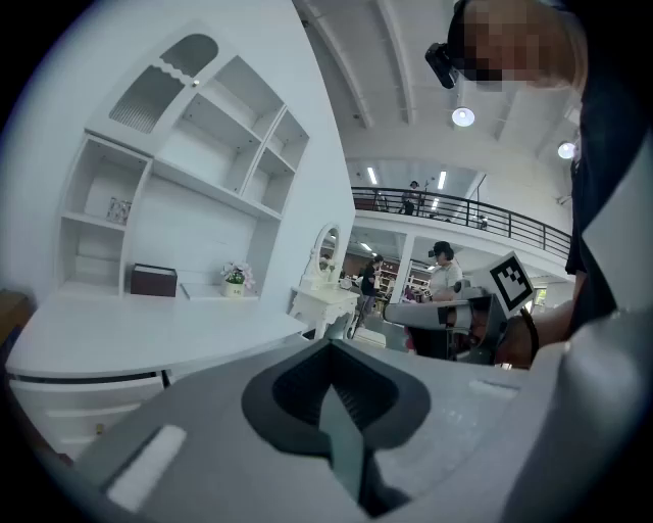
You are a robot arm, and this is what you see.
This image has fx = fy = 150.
Query: Tell me the distance between the point at (278, 135) and the point at (355, 318). Give it in metres.
Result: 2.61 m
Query: If you stretched a string from the point at (316, 311) straight to the point at (389, 217), how long would it be, in metres?
Result: 3.47 m
Query: Give an estimate of the distance between the point at (397, 184) and the point at (287, 260). Give it in metres.
Result: 5.61 m
